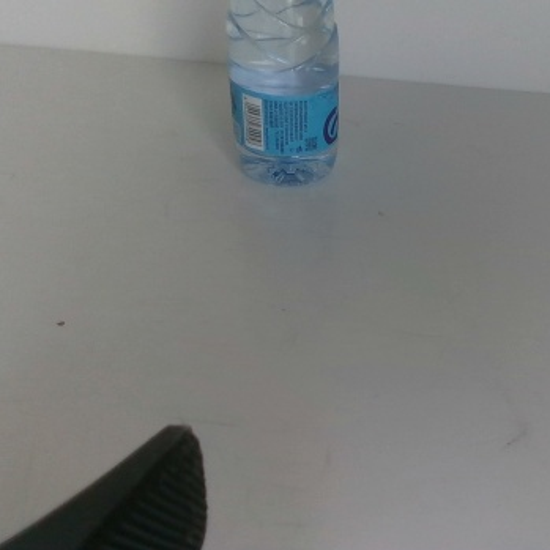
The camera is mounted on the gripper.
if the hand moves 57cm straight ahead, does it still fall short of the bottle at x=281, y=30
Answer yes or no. No.
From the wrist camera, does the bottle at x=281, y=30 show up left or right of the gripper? left
